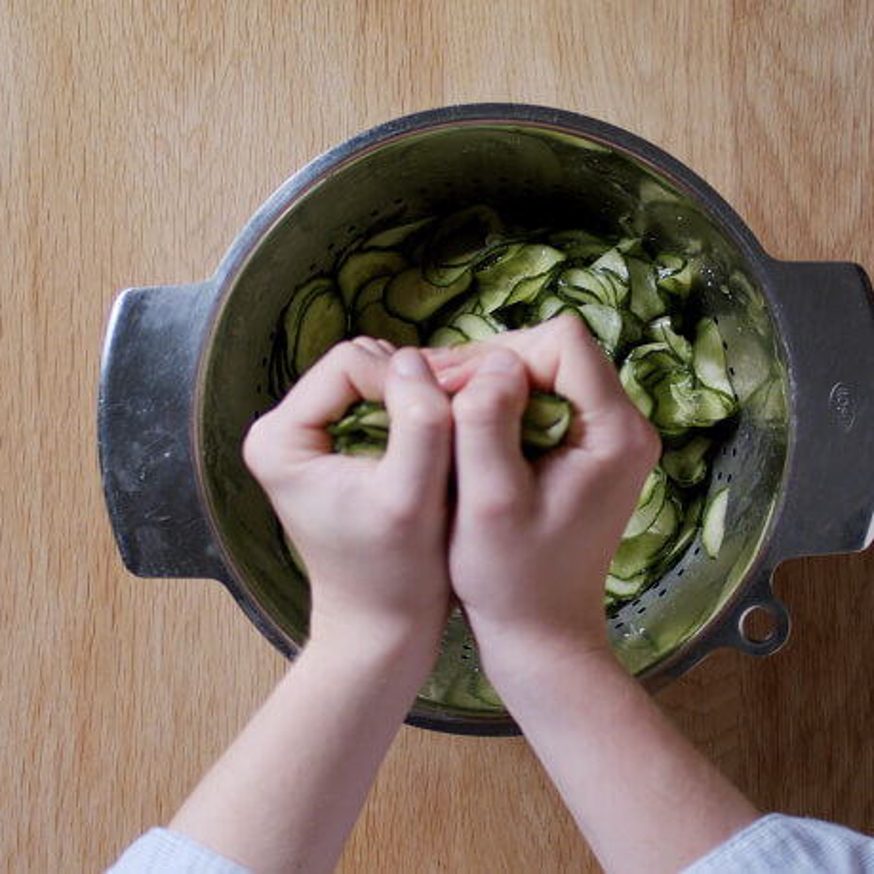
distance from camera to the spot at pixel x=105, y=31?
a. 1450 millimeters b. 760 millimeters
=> b. 760 millimeters
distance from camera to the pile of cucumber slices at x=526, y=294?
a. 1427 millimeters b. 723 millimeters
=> b. 723 millimeters
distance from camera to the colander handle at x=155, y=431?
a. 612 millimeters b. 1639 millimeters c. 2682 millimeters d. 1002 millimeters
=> a. 612 millimeters
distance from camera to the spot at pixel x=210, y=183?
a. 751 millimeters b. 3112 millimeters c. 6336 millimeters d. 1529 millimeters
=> a. 751 millimeters
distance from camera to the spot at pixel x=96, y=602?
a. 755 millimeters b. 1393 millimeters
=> a. 755 millimeters
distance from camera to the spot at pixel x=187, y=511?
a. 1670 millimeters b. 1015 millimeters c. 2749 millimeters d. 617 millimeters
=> d. 617 millimeters
